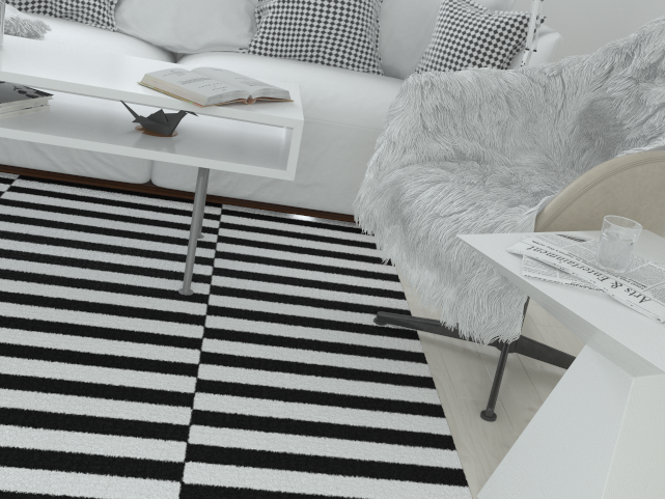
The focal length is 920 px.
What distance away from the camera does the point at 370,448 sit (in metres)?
1.90

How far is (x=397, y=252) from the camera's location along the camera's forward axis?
7.29ft

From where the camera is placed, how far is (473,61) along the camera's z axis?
3157mm

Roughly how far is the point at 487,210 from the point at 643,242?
348mm

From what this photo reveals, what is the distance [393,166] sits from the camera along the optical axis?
2.27 meters

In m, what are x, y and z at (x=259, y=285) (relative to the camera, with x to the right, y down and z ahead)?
(-0.20, 0.10, 2.59)

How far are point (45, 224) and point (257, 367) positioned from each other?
0.95m

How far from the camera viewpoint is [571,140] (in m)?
2.41

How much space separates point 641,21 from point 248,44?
68.6 inches

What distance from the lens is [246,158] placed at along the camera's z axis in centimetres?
239

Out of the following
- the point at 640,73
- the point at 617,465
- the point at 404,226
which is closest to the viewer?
the point at 617,465

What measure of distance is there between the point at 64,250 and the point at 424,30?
161cm

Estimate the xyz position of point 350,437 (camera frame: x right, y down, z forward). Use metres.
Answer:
(0.04, 0.39, 1.93)

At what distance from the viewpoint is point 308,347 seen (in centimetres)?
229

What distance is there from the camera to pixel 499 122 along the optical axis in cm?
241

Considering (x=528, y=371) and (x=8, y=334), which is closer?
(x=8, y=334)

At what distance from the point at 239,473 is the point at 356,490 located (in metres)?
0.22

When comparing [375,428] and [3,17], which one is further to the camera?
[3,17]

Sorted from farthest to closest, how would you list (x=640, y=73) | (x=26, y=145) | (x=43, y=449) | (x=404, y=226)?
(x=26, y=145)
(x=640, y=73)
(x=404, y=226)
(x=43, y=449)

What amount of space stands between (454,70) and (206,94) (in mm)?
1224

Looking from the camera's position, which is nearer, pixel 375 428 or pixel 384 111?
pixel 375 428

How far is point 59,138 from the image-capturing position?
2.28 m

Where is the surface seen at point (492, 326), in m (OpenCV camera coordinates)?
(0.34, 0.17, 1.96)
